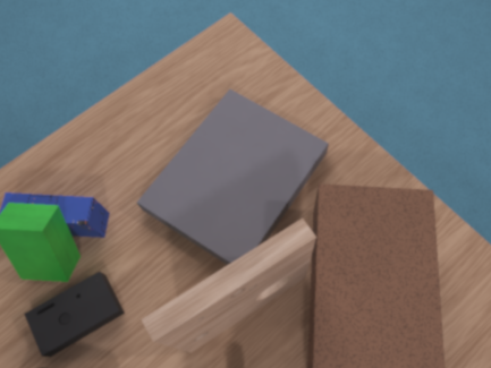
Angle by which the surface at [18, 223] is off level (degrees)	25 degrees
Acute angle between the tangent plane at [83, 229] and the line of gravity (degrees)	0 degrees
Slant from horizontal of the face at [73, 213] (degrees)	0 degrees
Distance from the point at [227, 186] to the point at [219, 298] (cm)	21 cm
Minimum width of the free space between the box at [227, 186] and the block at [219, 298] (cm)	2 cm
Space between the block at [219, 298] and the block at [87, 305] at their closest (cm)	8 cm
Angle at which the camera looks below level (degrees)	65 degrees
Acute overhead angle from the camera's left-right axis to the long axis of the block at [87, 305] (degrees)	30 degrees
